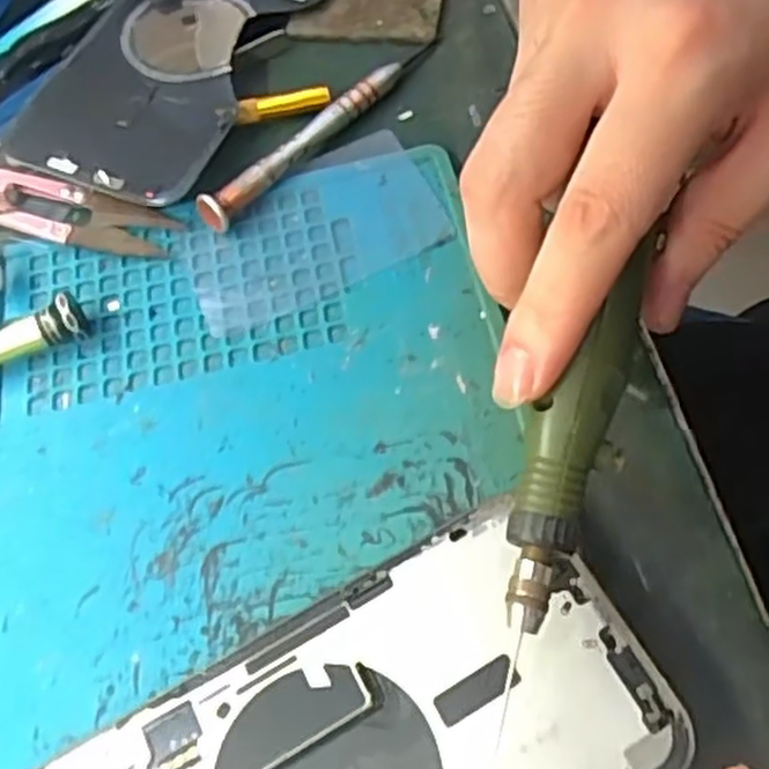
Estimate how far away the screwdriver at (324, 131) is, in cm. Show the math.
Edge pixels: (211, 229), (430, 44)
Physical size across the view ≈ 10.1 cm
Size in the image = √((430 - 211)² + (229 - 44)²) = 287 px
Focal length ≈ 850 px
Distance from the camera = focal length × physical size / size in the image = 850 × 10.1 / 287 = 29.9 cm
